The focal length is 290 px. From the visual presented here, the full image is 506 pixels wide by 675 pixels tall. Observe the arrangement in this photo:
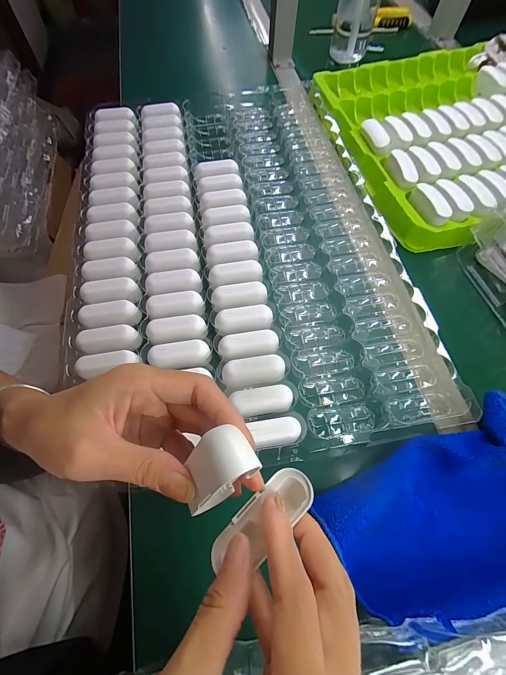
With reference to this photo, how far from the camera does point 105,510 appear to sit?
1.070ft

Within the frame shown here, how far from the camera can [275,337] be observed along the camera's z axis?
0.30 metres

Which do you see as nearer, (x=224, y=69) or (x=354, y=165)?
(x=354, y=165)

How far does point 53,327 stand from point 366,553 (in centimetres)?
77.3

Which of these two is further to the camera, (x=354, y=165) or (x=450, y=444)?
(x=354, y=165)

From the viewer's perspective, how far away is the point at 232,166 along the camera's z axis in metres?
0.42

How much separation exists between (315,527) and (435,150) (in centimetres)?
51.5

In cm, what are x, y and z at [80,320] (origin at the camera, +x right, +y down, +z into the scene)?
(-18.9, -1.8, 30.8)

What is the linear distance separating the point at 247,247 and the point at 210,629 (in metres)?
0.33

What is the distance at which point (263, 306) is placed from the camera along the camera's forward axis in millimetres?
318

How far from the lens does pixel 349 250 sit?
0.38 m

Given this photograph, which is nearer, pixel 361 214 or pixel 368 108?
pixel 361 214

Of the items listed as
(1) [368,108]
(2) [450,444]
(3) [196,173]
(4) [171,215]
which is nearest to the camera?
(2) [450,444]

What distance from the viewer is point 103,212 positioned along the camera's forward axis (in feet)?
1.24

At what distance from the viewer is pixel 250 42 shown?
25.41 inches

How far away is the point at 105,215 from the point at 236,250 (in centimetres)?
18.3

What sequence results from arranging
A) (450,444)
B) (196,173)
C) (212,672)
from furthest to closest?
(196,173), (450,444), (212,672)

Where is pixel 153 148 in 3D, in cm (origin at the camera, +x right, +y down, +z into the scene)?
(-15.2, -28.3, 44.0)

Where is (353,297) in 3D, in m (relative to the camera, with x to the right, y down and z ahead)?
(0.120, -0.047, 0.356)

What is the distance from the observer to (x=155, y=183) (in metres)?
0.40

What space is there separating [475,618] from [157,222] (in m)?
0.46

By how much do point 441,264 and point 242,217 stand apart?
29.7 cm

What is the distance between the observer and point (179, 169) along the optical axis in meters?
0.42
